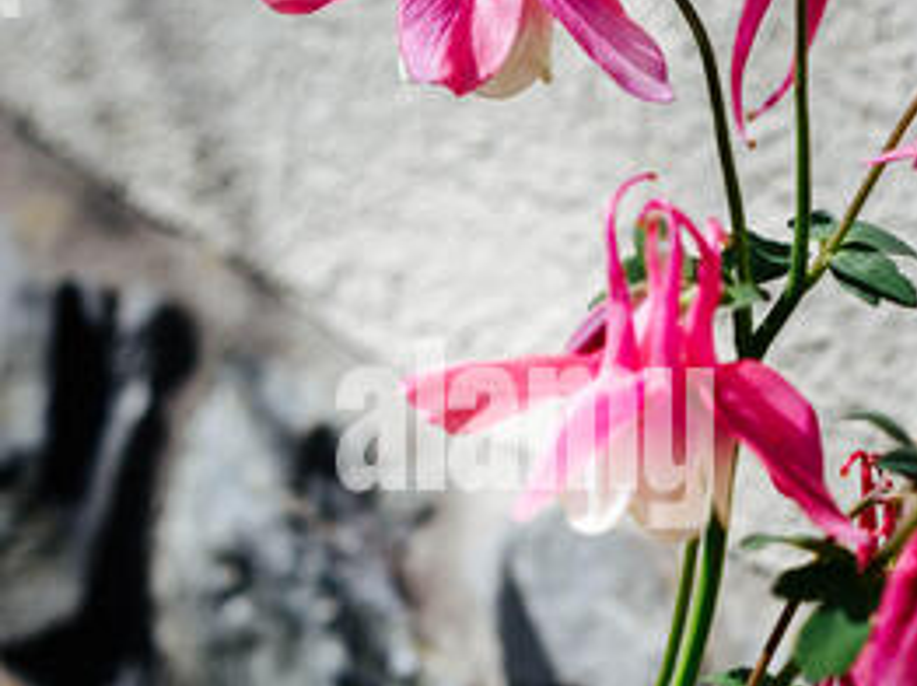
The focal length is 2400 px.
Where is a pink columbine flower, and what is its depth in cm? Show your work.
Pixel: (645, 400)
Edges: (411, 379), (820, 435)
Size in pixels = √((820 − 411)² + (435 − 379)²) = 413 px
Real size ≈ 5.5 cm
Depth = focal length × real size / size in pixels = 2400 × 5.5 / 413 = 32.0 cm
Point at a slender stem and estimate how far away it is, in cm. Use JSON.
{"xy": [712, 92], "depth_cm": 34.9}
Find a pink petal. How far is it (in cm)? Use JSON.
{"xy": [754, 5], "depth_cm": 34.2}
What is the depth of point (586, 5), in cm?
34.5
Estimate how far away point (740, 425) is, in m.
0.317
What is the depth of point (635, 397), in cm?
31.6
